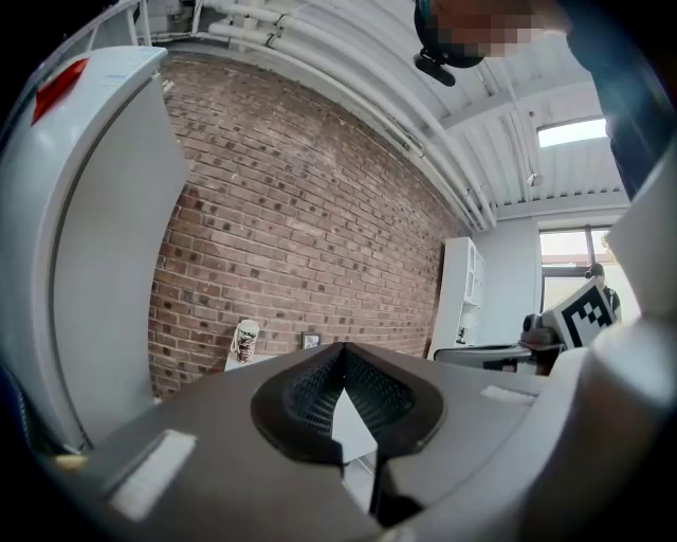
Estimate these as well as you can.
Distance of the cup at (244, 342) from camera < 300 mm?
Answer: No
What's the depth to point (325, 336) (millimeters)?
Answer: Roughly 870 mm
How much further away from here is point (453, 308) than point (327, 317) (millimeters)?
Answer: Roughly 436 mm
